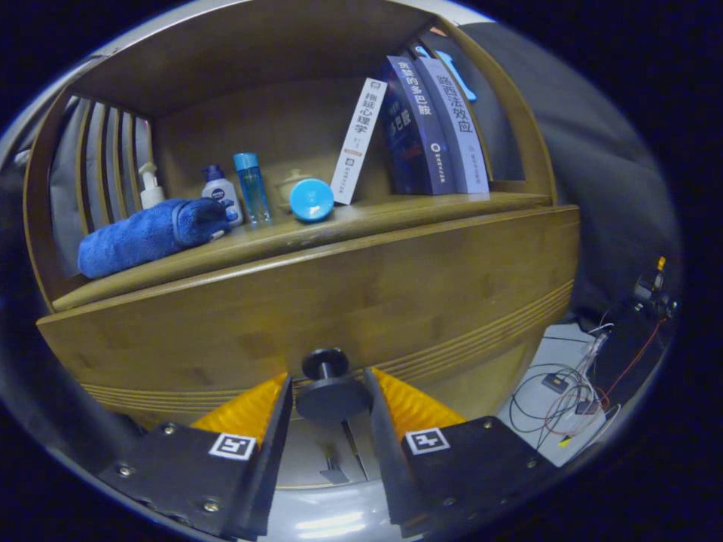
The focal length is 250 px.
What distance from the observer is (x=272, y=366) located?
0.14 metres

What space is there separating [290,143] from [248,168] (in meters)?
0.14

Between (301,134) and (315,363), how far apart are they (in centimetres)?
48.8

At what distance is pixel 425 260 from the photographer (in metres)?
0.15

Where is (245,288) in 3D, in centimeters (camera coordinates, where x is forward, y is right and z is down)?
(12.2, -6.2, 1.1)

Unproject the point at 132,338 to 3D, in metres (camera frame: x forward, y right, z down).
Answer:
(0.106, -0.152, 0.052)

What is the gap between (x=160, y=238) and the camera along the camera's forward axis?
0.17 meters

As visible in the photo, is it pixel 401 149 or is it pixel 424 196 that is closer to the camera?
pixel 424 196

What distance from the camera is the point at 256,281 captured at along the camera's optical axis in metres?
0.12

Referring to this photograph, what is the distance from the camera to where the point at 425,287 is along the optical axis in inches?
6.08

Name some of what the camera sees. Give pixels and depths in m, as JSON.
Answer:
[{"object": "countertop", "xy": [367, 217], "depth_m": 0.156}, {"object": "wooden drawer", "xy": [321, 300], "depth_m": 0.137}]

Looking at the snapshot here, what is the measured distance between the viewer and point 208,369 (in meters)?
0.13

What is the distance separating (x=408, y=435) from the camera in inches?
2.65

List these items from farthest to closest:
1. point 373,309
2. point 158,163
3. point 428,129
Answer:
point 158,163, point 428,129, point 373,309

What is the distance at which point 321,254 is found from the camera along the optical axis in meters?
0.13

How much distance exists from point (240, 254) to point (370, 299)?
0.276ft

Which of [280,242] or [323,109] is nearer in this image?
[280,242]

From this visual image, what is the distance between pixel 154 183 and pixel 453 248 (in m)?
0.46
